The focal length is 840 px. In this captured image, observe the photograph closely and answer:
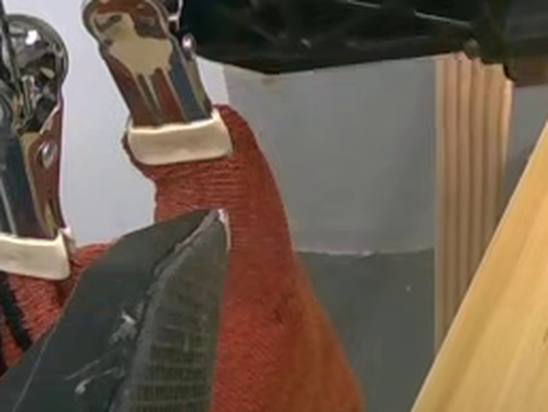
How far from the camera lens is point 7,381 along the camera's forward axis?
0.233 ft

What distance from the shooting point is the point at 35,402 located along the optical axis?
0.068 metres

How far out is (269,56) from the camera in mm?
153

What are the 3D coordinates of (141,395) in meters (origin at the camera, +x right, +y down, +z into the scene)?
(-0.010, 0.015, 0.070)

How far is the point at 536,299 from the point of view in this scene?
346 mm

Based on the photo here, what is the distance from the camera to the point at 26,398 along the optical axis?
0.227ft

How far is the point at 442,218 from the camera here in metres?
0.549

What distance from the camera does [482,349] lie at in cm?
32.9

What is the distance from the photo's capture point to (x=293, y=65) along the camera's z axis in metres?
0.154

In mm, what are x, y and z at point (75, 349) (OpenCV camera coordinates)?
(-16, 12, 72)

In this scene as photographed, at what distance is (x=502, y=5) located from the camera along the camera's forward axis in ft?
0.448
